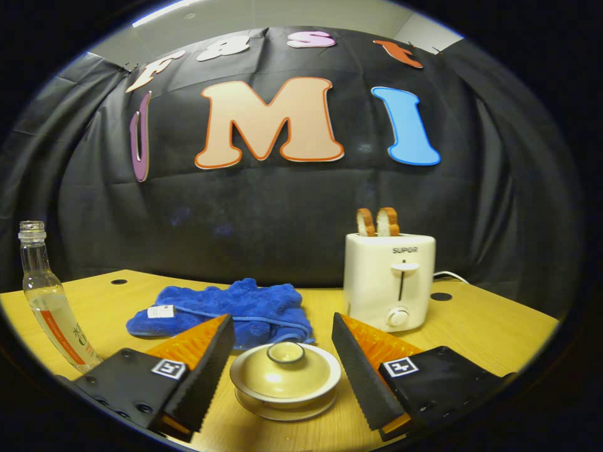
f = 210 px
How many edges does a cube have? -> Twelve edges
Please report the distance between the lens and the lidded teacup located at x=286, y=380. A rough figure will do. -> 0.10 m
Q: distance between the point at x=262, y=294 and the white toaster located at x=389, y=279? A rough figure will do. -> 0.20 m
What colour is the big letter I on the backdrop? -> Light blue
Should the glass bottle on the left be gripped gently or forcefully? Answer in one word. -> Gently
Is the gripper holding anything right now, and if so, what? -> No, nothing is held
